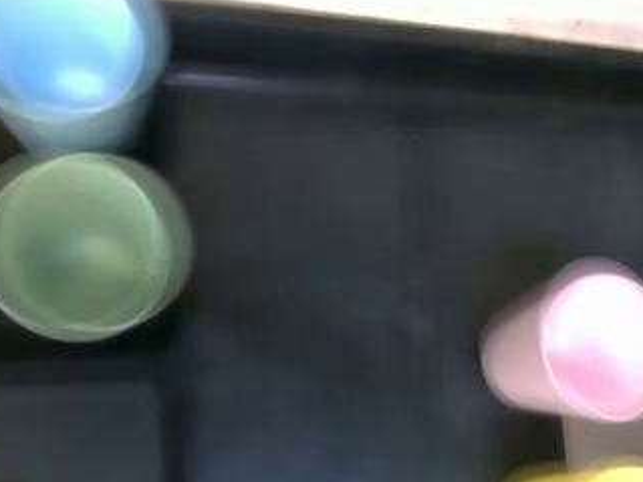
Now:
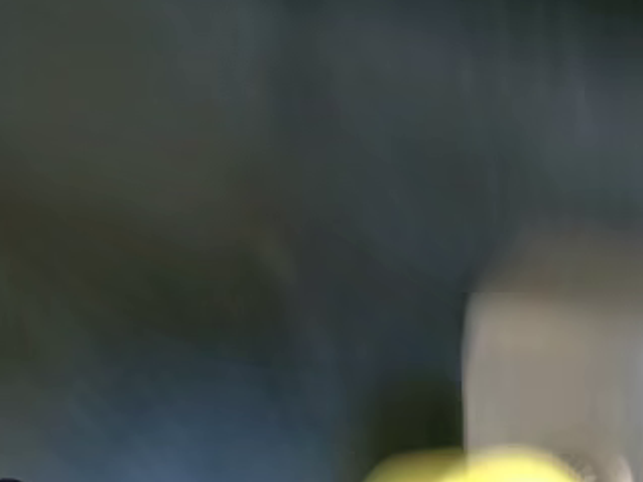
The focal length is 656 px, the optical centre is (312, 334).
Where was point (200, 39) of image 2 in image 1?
[311, 150]
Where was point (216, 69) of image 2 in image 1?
[325, 172]
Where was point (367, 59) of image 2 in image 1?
[434, 144]
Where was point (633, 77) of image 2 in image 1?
out of view
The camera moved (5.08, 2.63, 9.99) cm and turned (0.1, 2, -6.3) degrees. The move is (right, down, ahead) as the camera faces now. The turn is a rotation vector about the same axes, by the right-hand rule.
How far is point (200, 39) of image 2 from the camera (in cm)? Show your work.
Same point in image 1: (311, 150)
Lens distortion: small
Corrected for the turn = (311, 150) rotated by (-0.1, -2, 6.3) degrees = (308, 151)
Parallax in y = 151 − 39 = 112 px
Pixels from centre = 151 − 334 = -183 px
Depth = (focal length × move down − pixels from centre × move ahead) / parallax = (656 × 2.63 − (-183) × 9.99) / 112 = (1725.28 − (-1828.17)) / 112 = 3553.45 / 112 = 31.7 cm
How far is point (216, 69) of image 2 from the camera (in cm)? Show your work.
Same point in image 1: (325, 172)
Lens distortion: small
Corrected for the turn = (325, 172) rotated by (-0.1, -2, 6.3) degrees = (320, 174)
Parallax in y = 174 − 69 = 105 px
Pixels from centre = 174 − 334 = -160 px
Depth = (focal length × move down − pixels from centre × move ahead) / parallax = (656 × 2.63 − (-160) × 9.99) / 105 = (1725.28 − (-1598.4)) / 105 = 3323.68 / 105 = 31.7 cm
